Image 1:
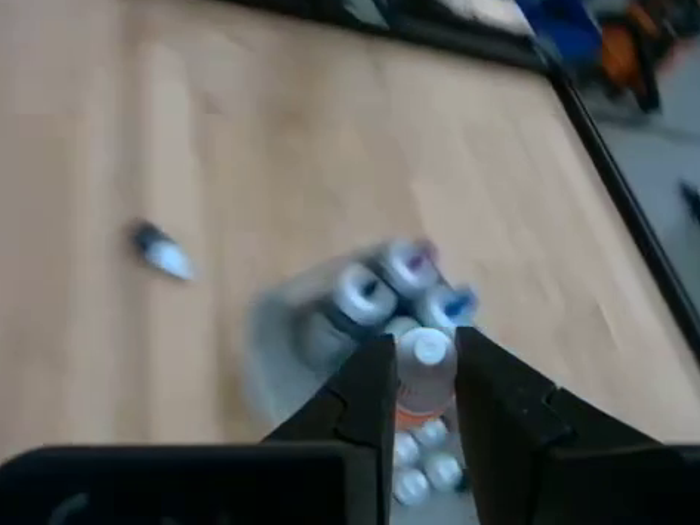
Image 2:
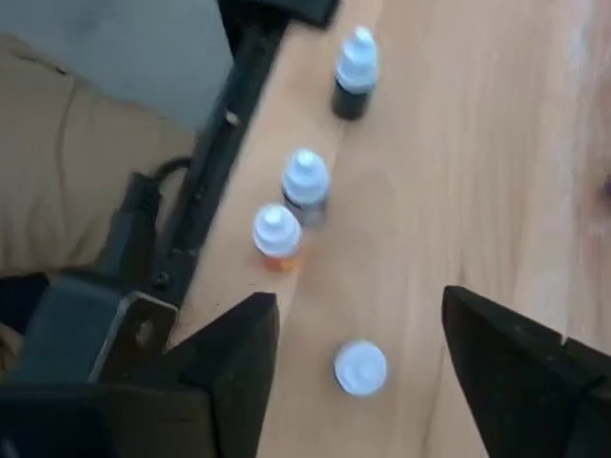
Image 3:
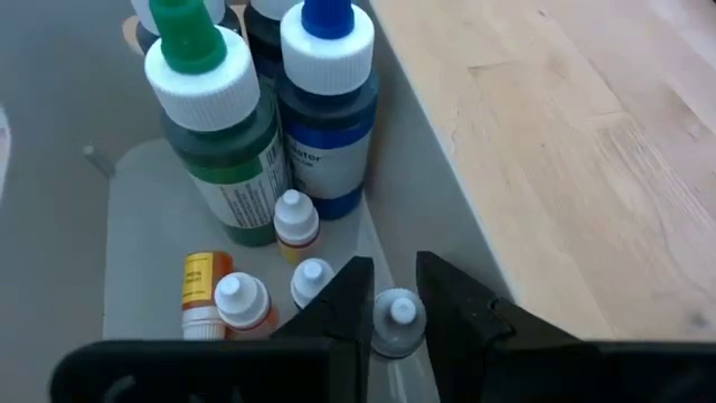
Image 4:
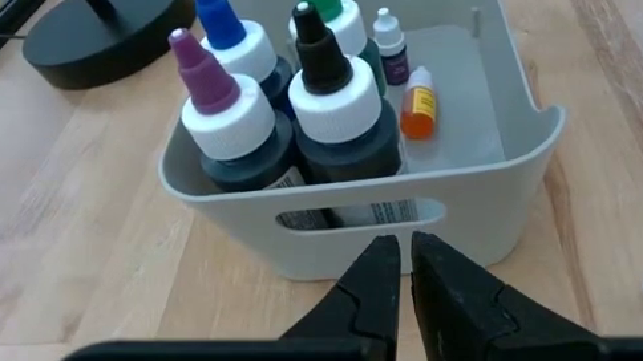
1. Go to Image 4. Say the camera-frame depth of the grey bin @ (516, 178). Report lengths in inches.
It's roughly 5.0 in from the lens.
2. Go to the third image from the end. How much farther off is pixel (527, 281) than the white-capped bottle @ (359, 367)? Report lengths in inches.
Pixel (527, 281) is 1.9 in farther back.
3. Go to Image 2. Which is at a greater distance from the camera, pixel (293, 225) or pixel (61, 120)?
I think pixel (61, 120).
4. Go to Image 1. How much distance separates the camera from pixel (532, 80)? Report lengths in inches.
The camera is 26.5 in from pixel (532, 80).
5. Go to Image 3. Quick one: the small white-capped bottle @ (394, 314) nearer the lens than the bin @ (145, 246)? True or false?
true
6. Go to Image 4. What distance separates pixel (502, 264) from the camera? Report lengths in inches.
I'd estimate 7.2 in.
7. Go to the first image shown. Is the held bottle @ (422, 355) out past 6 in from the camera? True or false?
false
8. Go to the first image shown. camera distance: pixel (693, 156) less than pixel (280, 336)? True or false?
false
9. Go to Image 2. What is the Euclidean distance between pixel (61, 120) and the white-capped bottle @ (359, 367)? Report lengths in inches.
Just about 18.0 in.
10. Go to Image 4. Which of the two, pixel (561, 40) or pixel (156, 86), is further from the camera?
It would be pixel (156, 86).
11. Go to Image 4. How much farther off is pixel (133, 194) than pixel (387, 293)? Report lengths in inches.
It's 8.1 in farther away.
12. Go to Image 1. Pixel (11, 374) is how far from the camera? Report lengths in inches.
10.9 in from the camera.
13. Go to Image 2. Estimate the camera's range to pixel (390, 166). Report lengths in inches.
It's 7.6 in away.
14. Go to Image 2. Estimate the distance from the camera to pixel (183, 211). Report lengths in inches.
I'd estimate 7.4 in.
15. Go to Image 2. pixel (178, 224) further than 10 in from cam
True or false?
false
